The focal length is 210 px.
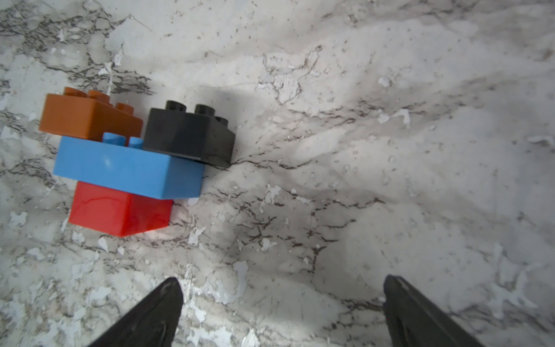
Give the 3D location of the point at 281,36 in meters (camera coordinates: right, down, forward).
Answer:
(0.003, -0.075, 0.125)

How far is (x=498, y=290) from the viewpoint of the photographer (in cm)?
9.8

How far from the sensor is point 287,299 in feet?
0.37

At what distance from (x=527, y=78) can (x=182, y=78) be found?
0.18m

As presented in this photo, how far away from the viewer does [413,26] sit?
113 mm

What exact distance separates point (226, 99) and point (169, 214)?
0.236 feet

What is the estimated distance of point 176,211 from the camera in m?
0.13

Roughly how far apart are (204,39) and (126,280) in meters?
0.15

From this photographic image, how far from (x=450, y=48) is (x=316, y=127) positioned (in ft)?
0.26

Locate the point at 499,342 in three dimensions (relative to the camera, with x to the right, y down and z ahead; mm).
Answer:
(100, 71, 97)

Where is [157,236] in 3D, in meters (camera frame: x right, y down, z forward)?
(-0.072, 0.035, 0.128)

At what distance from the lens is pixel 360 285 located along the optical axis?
0.11m

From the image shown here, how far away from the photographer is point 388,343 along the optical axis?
104mm

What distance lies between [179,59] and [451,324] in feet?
0.58

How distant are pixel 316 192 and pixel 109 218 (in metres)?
0.10

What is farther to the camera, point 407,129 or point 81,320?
point 81,320

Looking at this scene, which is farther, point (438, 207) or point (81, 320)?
point (81, 320)

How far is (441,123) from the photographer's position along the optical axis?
0.351ft

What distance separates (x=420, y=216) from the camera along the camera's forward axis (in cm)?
10.5

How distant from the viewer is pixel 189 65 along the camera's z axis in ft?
0.44
